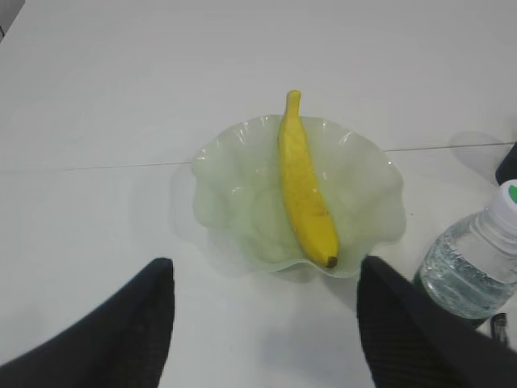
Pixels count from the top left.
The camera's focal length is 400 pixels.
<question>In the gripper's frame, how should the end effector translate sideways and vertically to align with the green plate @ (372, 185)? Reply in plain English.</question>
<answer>You'd move 119 millimetres to the right and 87 millimetres down.</answer>
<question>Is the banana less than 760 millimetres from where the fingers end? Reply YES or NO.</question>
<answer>YES.</answer>
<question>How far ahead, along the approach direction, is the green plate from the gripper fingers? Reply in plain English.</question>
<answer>It's 300 millimetres.</answer>
